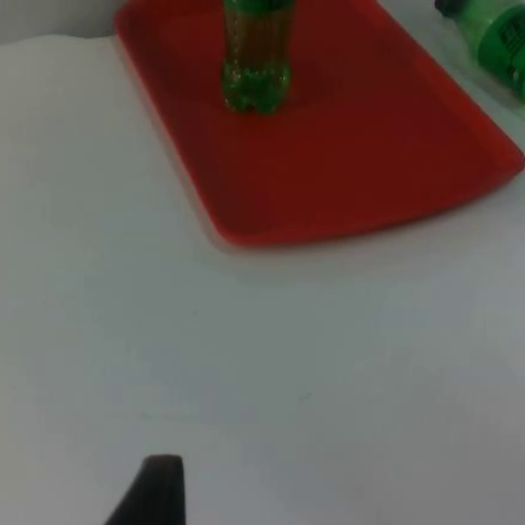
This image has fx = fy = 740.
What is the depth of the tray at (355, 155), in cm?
61.3
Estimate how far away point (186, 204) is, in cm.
57.3
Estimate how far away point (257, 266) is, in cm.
53.1
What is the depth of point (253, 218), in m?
0.558
